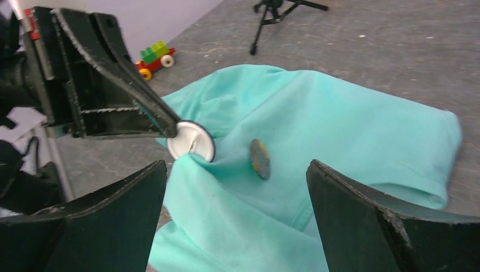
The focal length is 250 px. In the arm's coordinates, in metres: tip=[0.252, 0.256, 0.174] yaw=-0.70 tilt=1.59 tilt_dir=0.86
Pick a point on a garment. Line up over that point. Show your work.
Garment: pixel (387, 139)
Going straight down, the gripper lands at: (286, 243)
Error right in the picture ~ 0.136 m
Error up in the picture ~ 0.099 m
Picture right, in the arm's axes = (cos(yaw), sin(yaw)) = (cos(-0.70), sin(-0.70)) = (0.765, -0.644)
Picture up, in the arm's axes = (-sin(yaw), cos(yaw)) = (0.644, 0.765)
Move = error right * picture right + error up * picture up = 0.136 * (0.765, -0.644) + 0.099 * (0.644, 0.765) = (0.168, -0.012) m
New position = tip + move = (0.252, 0.256) + (0.168, -0.012) = (0.420, 0.244) m
Length of the move = sqrt(0.168**2 + (-0.012)**2) = 0.168 m
Lined up to begin with (within 0.02 m)? 0.168 >= 0.02, so no
